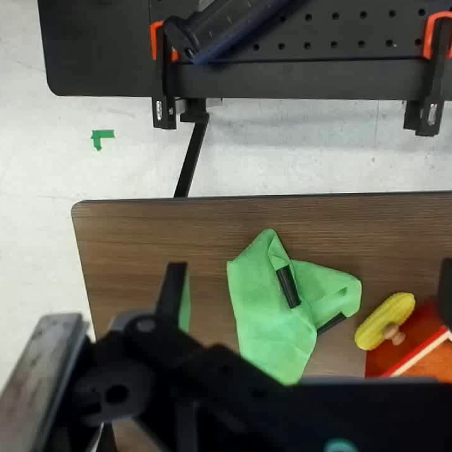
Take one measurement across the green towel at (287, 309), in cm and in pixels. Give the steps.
Real span ≈ 14.5 cm
Edge pixels: (226, 270), (322, 332)
Span in the image = √((322 − 226)² + (332 − 270)²) = 114 px
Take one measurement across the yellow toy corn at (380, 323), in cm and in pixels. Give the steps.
Real span ≈ 9.2 cm
Edge pixels: (357, 346), (412, 294)
Span in the image = √((412 − 357)² + (346 − 294)²) = 76 px
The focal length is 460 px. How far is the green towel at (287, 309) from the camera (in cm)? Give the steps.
Distance = focal length × real span / span in the image = 460 × 14.5 / 114 = 58.5 cm
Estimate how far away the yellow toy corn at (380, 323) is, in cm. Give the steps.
Distance = focal length × real span / span in the image = 460 × 9.2 / 76 = 55.7 cm
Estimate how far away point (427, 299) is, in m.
0.548
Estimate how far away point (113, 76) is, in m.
0.575
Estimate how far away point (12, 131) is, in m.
1.516
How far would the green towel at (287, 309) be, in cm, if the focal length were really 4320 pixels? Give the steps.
Distance = focal length × real span / span in the image = 4320 × 14.5 / 114 = 549.5 cm
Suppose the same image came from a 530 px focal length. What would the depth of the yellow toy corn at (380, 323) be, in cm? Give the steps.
Distance = focal length × real span / span in the image = 530 × 9.2 / 76 = 64.2 cm
